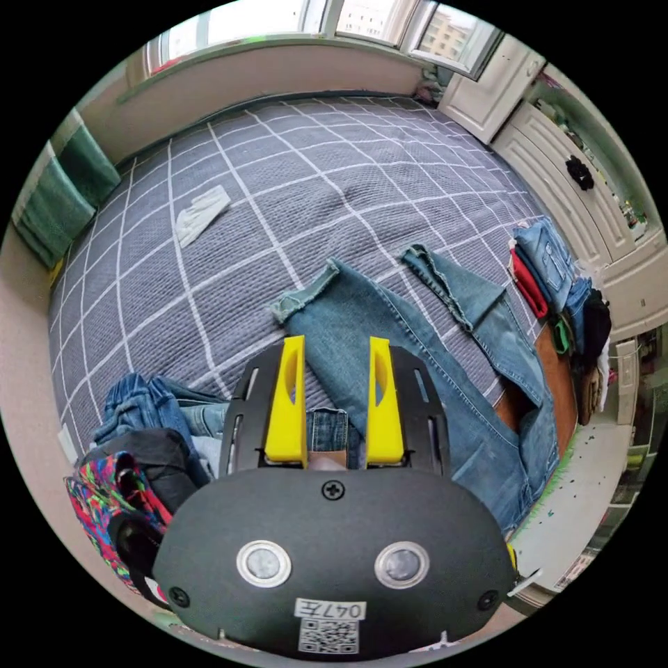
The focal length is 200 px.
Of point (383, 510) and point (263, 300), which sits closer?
point (383, 510)

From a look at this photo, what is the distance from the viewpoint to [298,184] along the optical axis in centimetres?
40.6

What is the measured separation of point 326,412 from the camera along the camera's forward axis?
0.297 metres

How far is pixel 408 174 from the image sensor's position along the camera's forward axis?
0.494 meters

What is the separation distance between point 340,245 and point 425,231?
0.847 ft

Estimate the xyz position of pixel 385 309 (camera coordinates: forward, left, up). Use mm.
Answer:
(365, -94, 57)

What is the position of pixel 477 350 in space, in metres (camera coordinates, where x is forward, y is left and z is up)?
(0.400, -0.341, -0.027)

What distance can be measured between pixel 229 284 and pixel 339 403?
30.6 centimetres

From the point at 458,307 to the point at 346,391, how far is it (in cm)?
30.9

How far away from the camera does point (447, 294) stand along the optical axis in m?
0.394

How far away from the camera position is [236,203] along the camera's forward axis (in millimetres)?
372

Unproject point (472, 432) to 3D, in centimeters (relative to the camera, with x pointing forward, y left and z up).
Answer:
(35.4, -31.0, -21.3)

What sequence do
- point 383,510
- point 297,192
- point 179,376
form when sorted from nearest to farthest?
point 383,510
point 179,376
point 297,192

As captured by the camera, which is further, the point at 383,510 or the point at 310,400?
the point at 310,400

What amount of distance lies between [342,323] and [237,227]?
0.320 meters

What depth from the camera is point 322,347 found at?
1.122ft

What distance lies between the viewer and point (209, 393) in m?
0.297

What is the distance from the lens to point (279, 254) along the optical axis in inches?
14.41

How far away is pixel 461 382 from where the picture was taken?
0.371 meters

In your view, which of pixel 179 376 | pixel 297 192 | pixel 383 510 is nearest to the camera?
pixel 383 510

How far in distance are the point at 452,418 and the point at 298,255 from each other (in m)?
0.468

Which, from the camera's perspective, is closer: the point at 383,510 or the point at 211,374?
the point at 383,510

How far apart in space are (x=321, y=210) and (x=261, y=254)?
0.176 metres
